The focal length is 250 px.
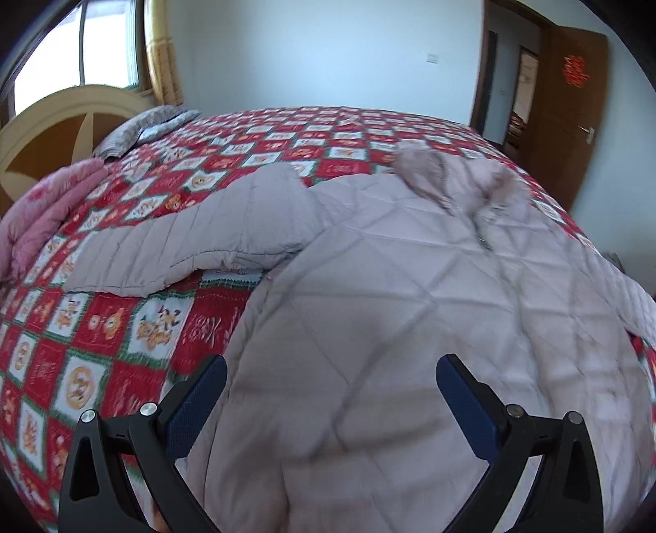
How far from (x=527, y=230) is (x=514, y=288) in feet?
0.513

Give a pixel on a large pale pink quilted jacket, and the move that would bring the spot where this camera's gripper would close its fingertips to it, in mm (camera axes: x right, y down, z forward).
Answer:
(390, 295), offset (48, -26, 73)

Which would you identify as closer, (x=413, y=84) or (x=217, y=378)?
(x=217, y=378)

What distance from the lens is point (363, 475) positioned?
0.113 metres

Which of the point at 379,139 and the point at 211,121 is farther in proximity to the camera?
the point at 211,121

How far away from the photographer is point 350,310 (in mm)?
191

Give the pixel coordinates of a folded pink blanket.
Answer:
[36, 222]

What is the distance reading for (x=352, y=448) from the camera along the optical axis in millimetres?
125

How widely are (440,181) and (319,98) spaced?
1.891m

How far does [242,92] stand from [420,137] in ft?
5.716

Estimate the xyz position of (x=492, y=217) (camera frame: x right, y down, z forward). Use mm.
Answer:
(239, -100, 311)

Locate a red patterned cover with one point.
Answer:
(94,328)

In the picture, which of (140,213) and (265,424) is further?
(140,213)

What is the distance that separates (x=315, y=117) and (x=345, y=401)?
0.971 m

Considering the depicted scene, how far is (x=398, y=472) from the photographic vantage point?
11.3cm

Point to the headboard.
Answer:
(53, 127)

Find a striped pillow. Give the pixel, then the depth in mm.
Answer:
[144, 130], 778 mm

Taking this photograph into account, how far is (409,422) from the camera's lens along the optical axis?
136mm

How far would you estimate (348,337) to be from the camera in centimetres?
17.7

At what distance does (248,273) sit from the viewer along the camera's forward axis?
0.827 feet

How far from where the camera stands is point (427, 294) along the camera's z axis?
20.7cm

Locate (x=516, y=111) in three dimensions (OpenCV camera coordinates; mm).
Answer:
(2774, -2602, 2334)
